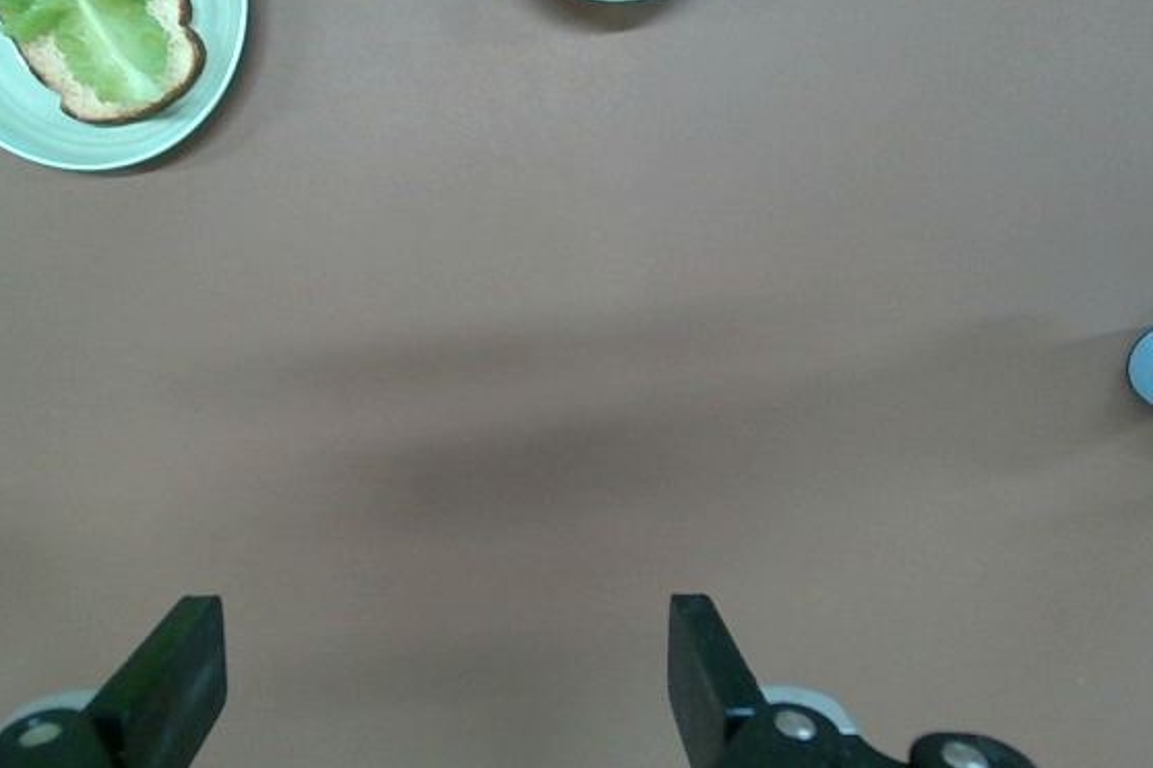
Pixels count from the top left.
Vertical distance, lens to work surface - 49.6 centimeters
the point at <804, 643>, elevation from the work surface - 0.0 centimeters
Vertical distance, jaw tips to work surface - 34.6 centimeters
